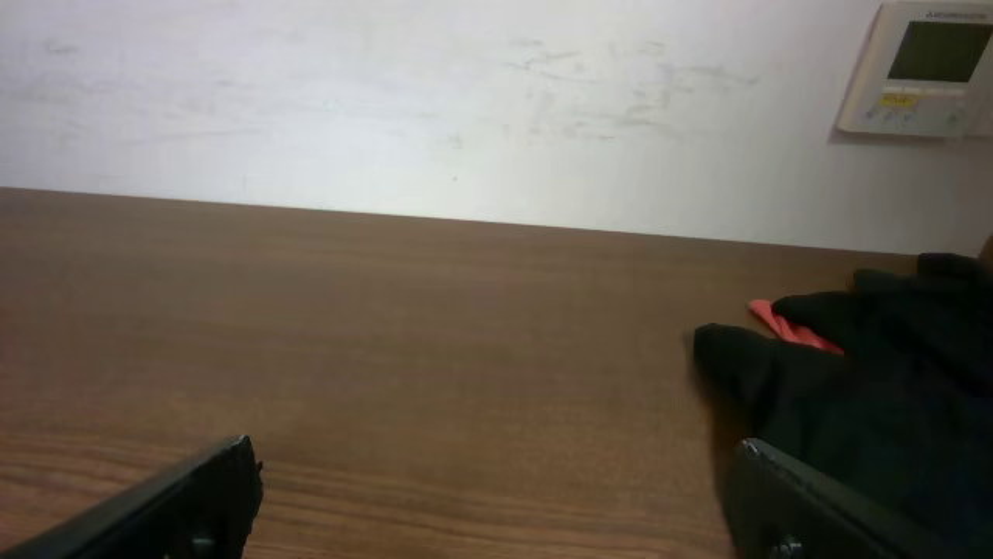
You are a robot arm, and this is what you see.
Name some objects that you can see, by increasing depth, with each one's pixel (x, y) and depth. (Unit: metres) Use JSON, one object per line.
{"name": "black cloth", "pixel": [903, 418], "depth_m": 0.319}
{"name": "red cloth", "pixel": [785, 329], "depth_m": 0.433}
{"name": "white wall thermostat", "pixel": [925, 69], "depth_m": 0.519}

